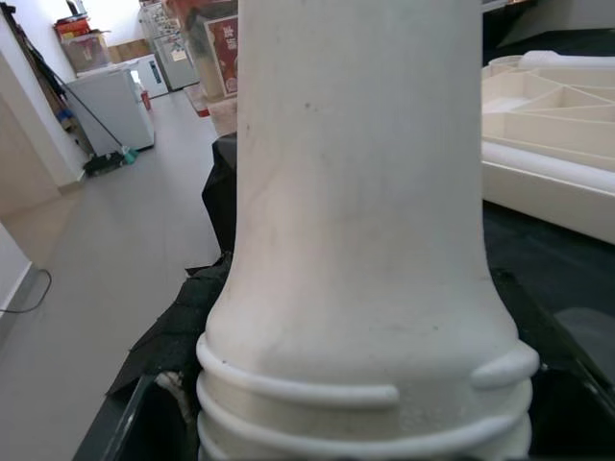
Which is closer to the camera if you compare the point at (550, 199) and the point at (572, 341)? Tell me briefly.

The point at (572, 341) is closest.

i need the depth for the point at (403, 119)
[centimeters] Tell me briefly.

5.7cm, roughly.

From the point at (601, 275), how far is the point at (572, 341) in centimeters? Tell me briefly.

Around 21.8cm, point to point.

